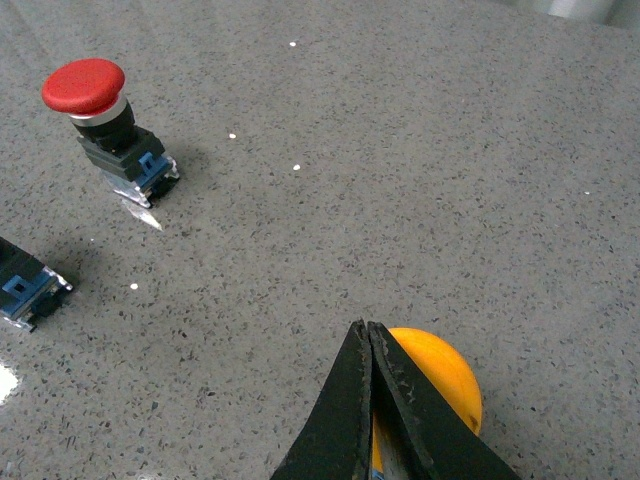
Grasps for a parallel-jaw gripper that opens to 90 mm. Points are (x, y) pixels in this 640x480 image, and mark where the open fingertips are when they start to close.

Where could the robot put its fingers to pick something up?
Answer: [[54, 151], [161, 103]]

